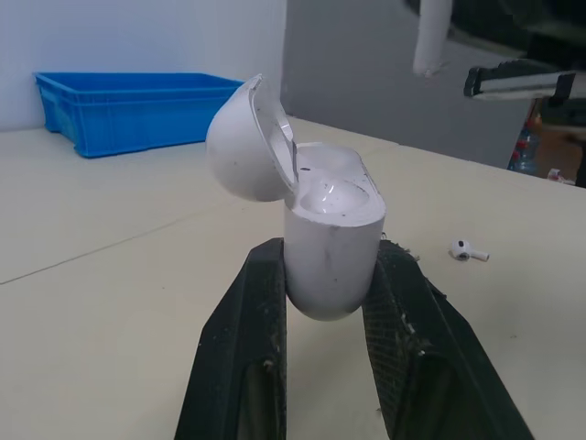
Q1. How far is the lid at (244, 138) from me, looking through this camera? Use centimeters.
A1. 6.5 cm.

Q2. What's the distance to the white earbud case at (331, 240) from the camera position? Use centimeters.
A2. 6.9 cm.

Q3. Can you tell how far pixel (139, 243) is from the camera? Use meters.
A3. 0.287 m.

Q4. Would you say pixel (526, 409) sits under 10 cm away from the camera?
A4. No.

